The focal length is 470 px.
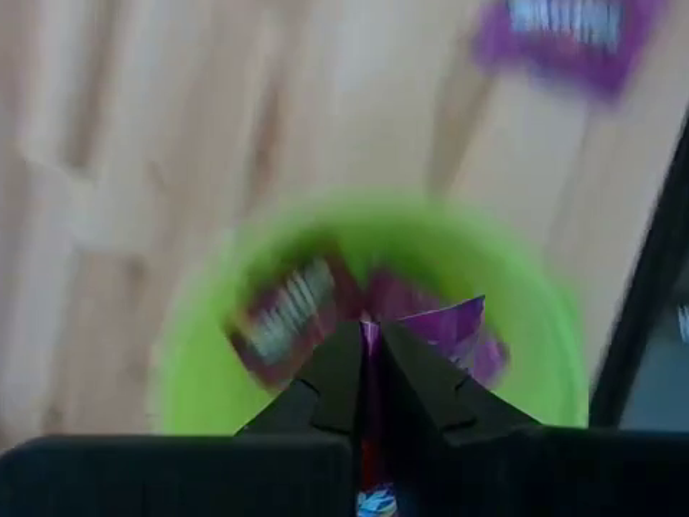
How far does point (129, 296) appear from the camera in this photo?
27.2 centimetres

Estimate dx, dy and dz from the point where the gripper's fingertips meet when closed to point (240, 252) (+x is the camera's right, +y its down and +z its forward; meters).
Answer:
(-0.067, -0.024, 0.159)

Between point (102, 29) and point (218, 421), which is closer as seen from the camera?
point (218, 421)

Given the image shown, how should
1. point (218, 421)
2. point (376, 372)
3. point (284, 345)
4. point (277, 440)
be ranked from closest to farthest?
1. point (277, 440)
2. point (376, 372)
3. point (218, 421)
4. point (284, 345)

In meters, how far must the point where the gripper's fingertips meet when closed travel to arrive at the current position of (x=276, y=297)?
0.126

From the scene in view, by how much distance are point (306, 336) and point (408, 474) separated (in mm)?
163

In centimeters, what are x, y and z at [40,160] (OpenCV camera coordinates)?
(-17.7, -5.7, 26.4)

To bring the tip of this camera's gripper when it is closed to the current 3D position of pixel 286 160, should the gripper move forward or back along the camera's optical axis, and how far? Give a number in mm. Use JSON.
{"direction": "forward", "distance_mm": 153}

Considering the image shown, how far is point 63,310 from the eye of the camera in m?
0.274

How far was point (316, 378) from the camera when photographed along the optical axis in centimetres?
7.4

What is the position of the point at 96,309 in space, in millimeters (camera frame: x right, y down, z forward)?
(-149, 31, 273)

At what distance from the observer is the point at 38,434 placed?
28.3 centimetres

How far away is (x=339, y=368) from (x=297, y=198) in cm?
19.6

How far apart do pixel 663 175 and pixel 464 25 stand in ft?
0.450

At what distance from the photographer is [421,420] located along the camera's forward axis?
2.57 inches

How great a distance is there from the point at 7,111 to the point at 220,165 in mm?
128

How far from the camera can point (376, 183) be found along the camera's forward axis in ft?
0.863

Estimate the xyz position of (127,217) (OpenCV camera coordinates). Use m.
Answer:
(-0.127, -0.024, 0.267)

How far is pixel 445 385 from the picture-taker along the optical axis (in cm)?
7.2

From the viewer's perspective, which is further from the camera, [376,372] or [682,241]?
[682,241]

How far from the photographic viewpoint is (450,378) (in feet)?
0.246

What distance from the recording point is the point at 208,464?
3.4cm

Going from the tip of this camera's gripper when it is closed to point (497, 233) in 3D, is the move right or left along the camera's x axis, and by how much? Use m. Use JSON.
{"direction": "right", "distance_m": 0.080}

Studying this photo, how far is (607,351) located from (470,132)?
149 millimetres

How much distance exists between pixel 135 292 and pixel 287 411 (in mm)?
239

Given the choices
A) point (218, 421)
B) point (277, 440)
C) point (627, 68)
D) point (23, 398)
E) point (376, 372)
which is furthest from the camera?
point (23, 398)
